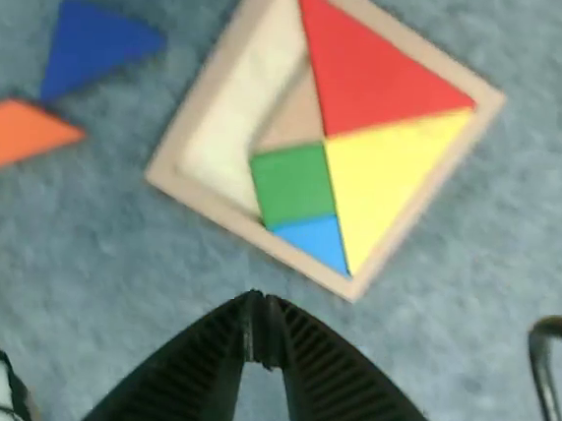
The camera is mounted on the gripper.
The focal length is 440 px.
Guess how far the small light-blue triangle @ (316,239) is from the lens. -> 0.216 m
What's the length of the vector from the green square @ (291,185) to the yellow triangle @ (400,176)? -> 0.051 m
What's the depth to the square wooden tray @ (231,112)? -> 0.208 m
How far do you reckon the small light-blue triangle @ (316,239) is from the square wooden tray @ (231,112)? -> 0.072 m
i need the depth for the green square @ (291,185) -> 0.210 m
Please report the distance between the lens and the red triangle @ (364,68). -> 0.196 m
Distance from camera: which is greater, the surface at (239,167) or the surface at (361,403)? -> the surface at (239,167)
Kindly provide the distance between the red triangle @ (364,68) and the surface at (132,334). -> 0.179 m
